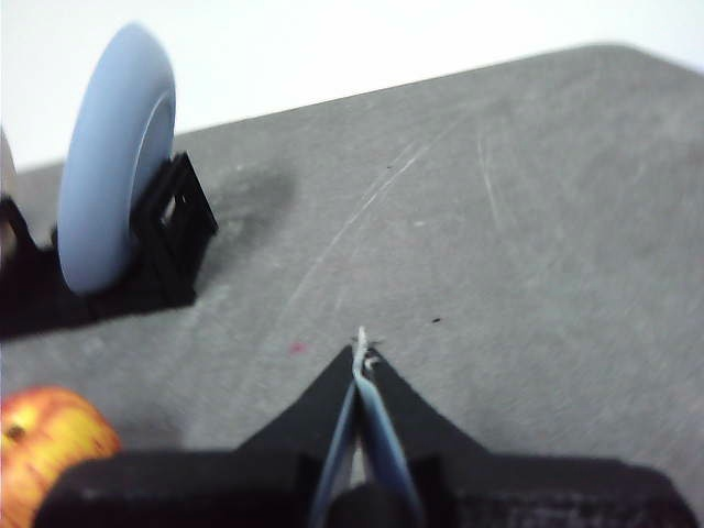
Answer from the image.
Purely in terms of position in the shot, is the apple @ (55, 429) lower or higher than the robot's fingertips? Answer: The apple @ (55, 429) is lower in the shot.
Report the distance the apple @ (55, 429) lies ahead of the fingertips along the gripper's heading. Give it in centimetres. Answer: Depth-wise, along the approach, the apple @ (55, 429) lies in front of the fingers by 5.8 cm.
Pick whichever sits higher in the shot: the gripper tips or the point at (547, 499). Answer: In the shot, the gripper tips appear higher than the point at (547, 499).
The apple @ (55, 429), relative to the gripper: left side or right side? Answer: Measured against the claw, the apple @ (55, 429) lies left.
